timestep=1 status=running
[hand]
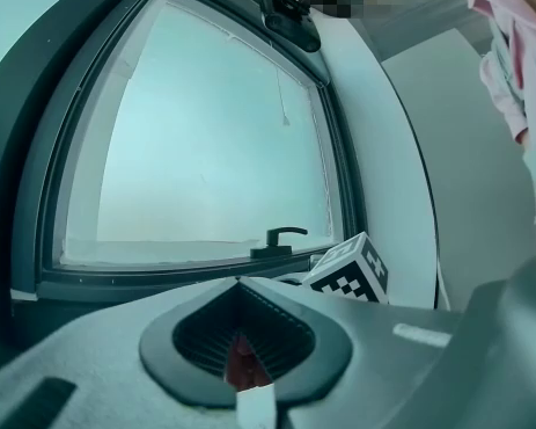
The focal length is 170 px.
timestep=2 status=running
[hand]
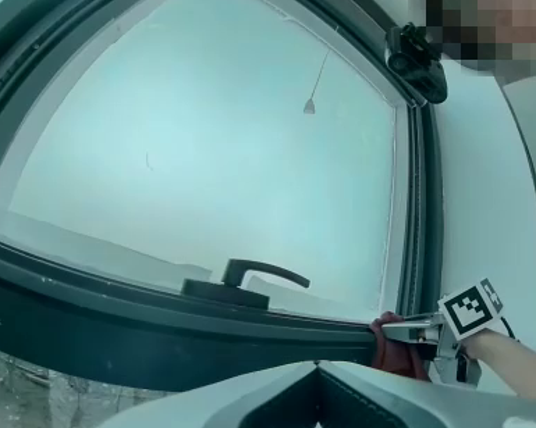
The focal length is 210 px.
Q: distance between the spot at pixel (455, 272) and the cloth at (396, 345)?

0.290 m

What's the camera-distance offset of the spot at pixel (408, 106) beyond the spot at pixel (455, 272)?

0.235 m

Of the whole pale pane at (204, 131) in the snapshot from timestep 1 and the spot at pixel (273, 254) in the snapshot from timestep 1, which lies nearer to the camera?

The whole pale pane at (204, 131) in the snapshot from timestep 1

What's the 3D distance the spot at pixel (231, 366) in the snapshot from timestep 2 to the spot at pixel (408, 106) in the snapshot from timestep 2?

0.868 m

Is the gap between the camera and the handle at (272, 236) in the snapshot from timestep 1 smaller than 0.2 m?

No

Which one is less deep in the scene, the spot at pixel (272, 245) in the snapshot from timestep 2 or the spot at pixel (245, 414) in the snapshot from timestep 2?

The spot at pixel (245, 414) in the snapshot from timestep 2

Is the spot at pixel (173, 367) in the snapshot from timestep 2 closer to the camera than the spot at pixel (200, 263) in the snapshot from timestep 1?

Yes

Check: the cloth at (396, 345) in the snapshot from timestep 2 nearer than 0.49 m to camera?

Yes

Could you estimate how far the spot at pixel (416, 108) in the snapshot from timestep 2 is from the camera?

0.600 m

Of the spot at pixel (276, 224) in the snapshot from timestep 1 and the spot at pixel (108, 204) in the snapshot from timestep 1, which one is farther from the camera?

The spot at pixel (276, 224) in the snapshot from timestep 1

